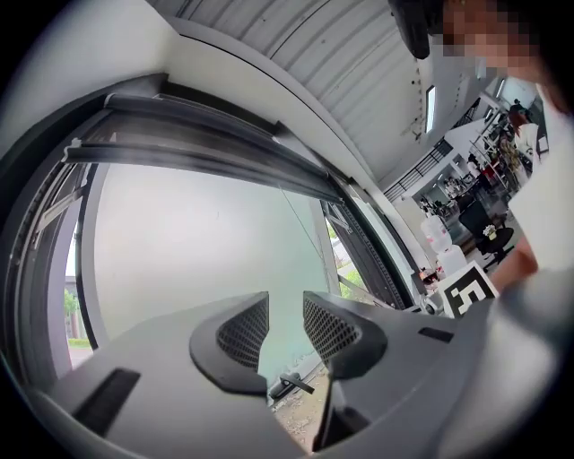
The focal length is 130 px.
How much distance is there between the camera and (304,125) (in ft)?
3.570

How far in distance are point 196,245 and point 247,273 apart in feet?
0.508

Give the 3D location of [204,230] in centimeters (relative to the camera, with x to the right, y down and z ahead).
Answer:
(-20.0, 0.8, 30.9)

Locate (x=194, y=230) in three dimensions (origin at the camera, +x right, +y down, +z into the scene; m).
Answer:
(-0.218, 0.007, 0.290)

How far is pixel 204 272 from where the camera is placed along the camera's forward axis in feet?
0.927

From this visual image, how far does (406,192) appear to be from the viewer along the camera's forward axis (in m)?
3.666

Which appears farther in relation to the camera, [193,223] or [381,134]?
[381,134]

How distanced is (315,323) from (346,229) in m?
0.563

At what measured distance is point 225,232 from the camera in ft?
1.136

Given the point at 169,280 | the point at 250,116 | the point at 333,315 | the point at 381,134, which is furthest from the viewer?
the point at 381,134

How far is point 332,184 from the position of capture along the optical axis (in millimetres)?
644

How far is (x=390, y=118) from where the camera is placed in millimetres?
1458

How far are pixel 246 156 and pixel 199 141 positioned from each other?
13.9 centimetres

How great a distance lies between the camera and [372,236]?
0.513m

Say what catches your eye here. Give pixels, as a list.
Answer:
- window handle [291, 383]

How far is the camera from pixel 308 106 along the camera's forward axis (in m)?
1.005

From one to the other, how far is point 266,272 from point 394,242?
2072 millimetres

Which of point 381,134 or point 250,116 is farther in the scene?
point 381,134
